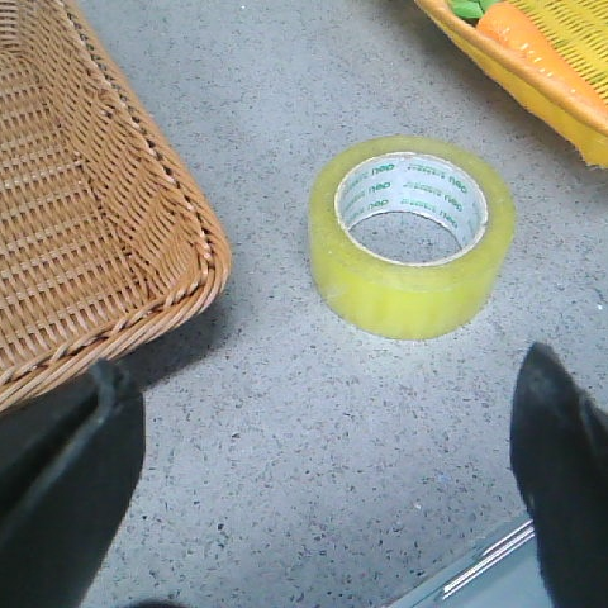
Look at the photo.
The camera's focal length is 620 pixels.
If a push sent the toy carrot sliding away from the yellow tape roll, which direction would it head from the camera's viewpoint, left or right? right
In a y-up frame laid over the photo, is the y component of the offset vector from the yellow tape roll toward the toy carrot negative or positive? positive
Trimming the image from the top edge downward, which of the yellow tape roll or the toy carrot stays visible longer? the yellow tape roll
Once the photo is flipped top to bottom, which side of the frame holds the toy carrot, right or left? right
